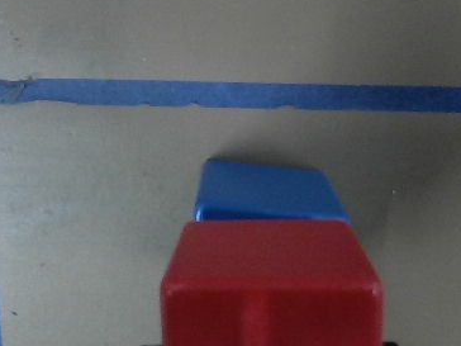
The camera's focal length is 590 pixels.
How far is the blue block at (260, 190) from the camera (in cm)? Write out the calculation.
True size ≈ 4.9 cm
Edge pixels: (199, 189), (336, 192)
Size in the image = √((336 − 199)² + (192 − 189)²) = 137 px
Depth = focal length × true size / size in the image = 590 × 4.9 / 137 = 21.1 cm
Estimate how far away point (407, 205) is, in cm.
23.5
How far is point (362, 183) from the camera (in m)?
0.233
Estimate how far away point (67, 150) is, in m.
0.231
